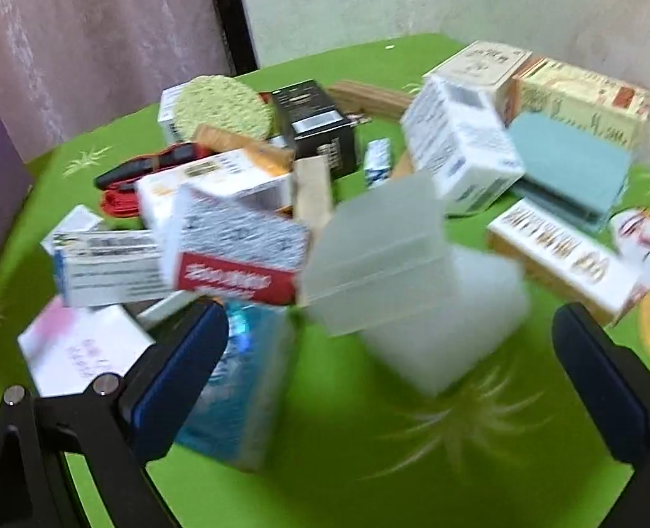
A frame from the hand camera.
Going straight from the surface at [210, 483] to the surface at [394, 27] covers fifty centimetres.
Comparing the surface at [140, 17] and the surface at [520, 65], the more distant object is the surface at [140, 17].
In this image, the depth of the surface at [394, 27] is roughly forty-two centimetres.
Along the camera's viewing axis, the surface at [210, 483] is thirteen centimetres out.
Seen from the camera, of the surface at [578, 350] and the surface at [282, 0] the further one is the surface at [282, 0].
